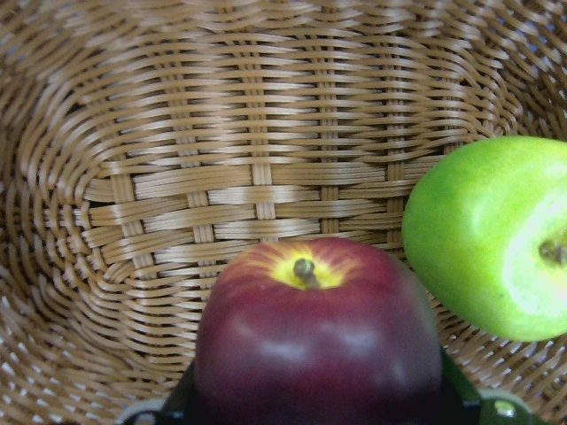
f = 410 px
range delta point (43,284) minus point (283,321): 0.068 m
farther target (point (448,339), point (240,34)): Point (448,339)
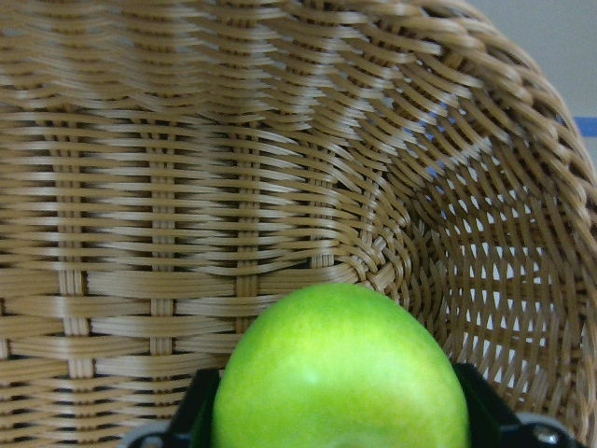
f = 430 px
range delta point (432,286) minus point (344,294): 0.065 m
